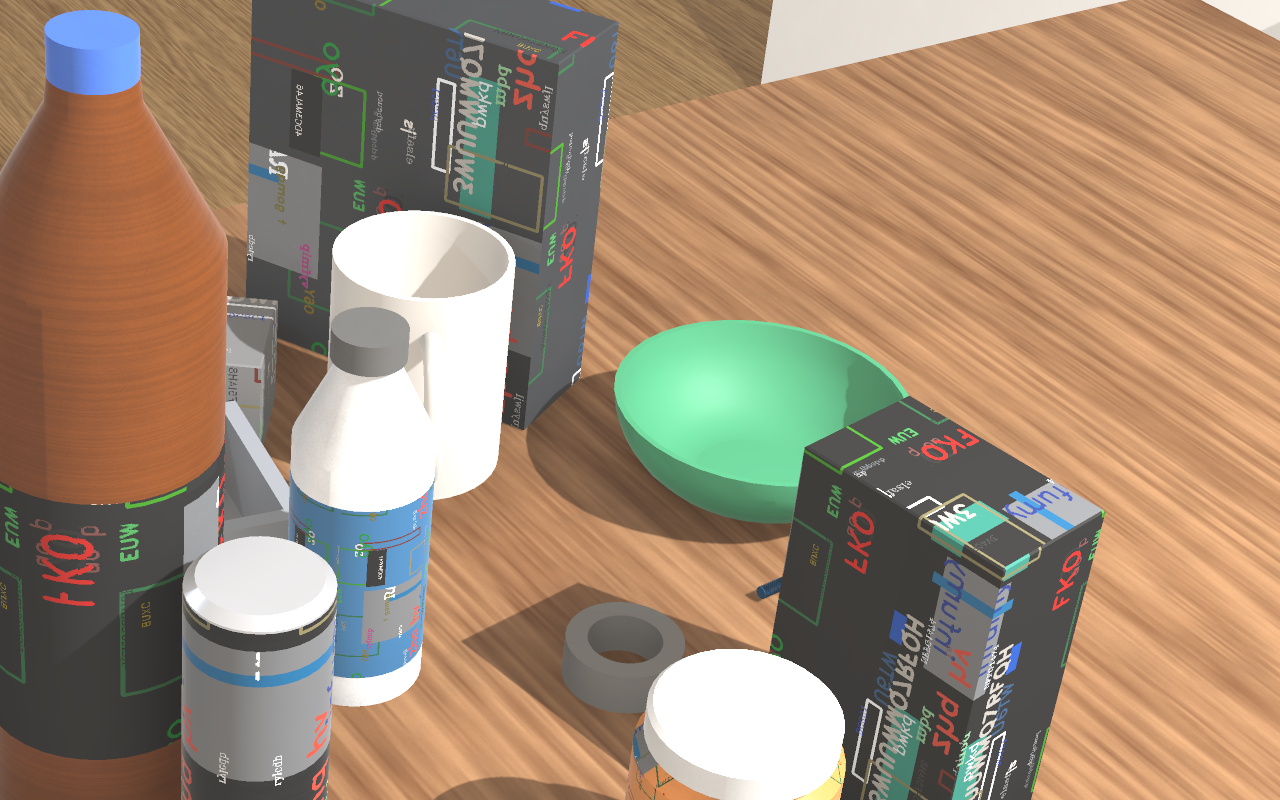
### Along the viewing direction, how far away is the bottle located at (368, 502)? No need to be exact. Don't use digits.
Ninety-three centimetres.

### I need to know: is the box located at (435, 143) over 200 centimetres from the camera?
No.

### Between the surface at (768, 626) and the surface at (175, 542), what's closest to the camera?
The surface at (175, 542).

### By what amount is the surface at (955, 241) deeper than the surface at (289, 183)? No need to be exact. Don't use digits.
Twenty-one centimetres.

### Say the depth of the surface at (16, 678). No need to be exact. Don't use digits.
Eighty-seven centimetres.

